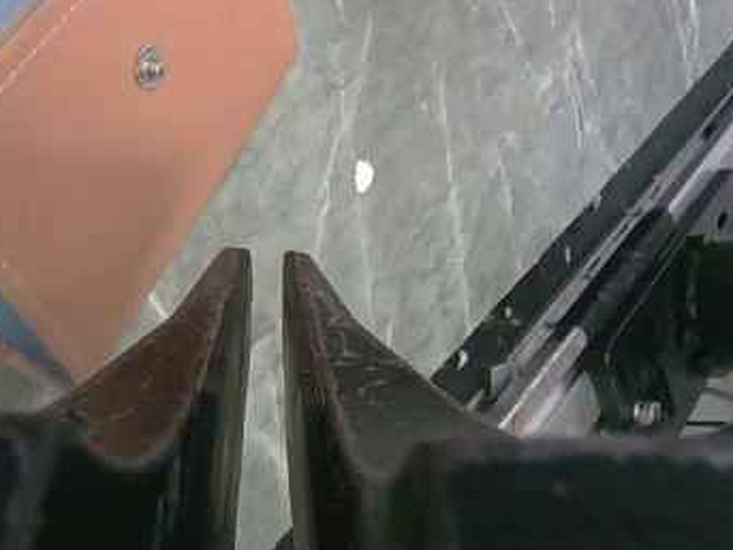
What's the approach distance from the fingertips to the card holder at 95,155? The card holder at 95,155: 27 mm.
